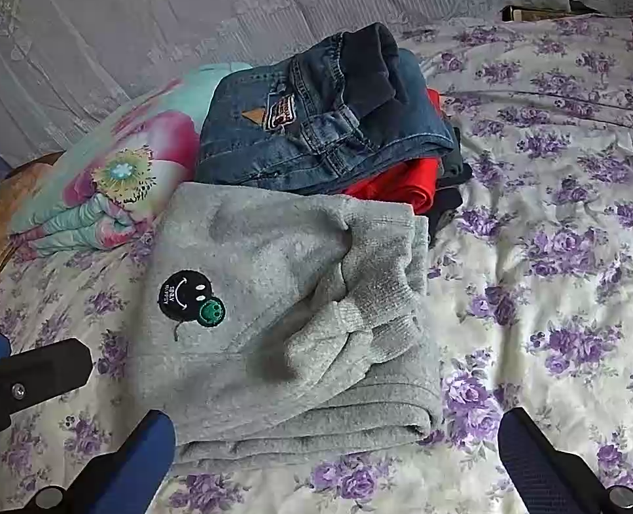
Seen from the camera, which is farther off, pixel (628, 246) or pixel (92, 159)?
The more distant is pixel (92, 159).
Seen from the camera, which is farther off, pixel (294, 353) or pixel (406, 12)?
The more distant is pixel (406, 12).
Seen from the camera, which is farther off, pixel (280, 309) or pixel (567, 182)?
The more distant is pixel (567, 182).
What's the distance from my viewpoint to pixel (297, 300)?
27.1 cm from the camera.
